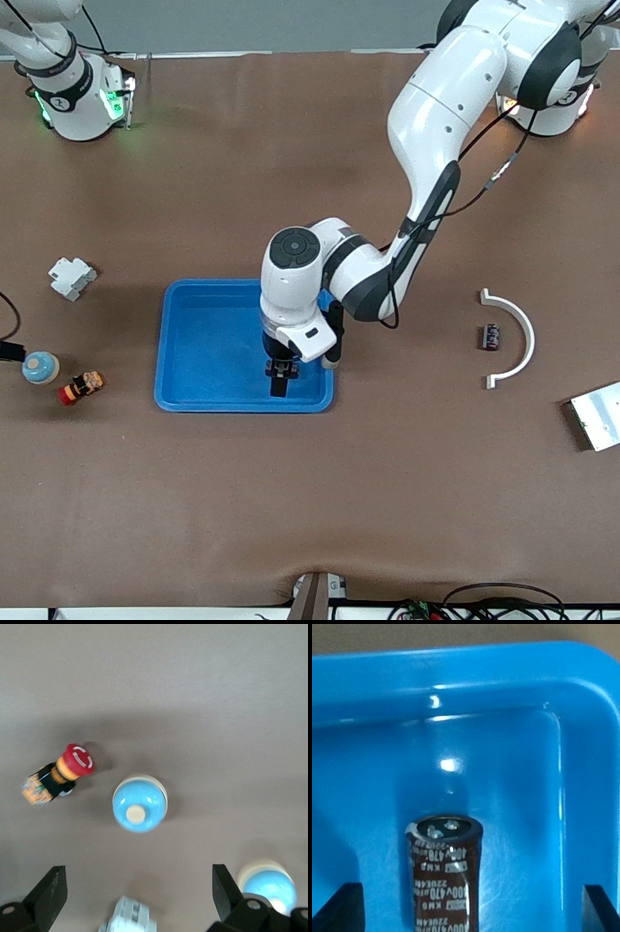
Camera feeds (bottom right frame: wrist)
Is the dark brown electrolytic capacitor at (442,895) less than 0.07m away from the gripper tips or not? yes
